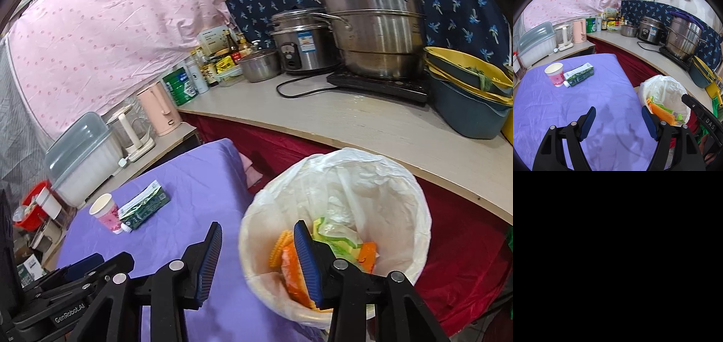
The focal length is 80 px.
* **range delta the rice cooker near (650, 33) minus the paper cup near (554, 74):** 34.9 centimetres
* **range delta the counter near (644, 52) minus the bin near (681, 93):** 17.1 centimetres
* **range delta the pink kettle near (579, 31) minus the purple cloth near (594, 100):** 30.8 centimetres
* **range delta the spot at pixel (646, 81) minus the light green box near (672, 111):** 7.8 centimetres
* **range delta the spot at pixel (638, 63) minus the green carton near (579, 74):** 24.9 centimetres
* **range delta the spot at pixel (599, 28) minus the spot at pixel (659, 26):** 24.8 centimetres
* **viewer distance to the spot at pixel (670, 90):** 36.1 centimetres
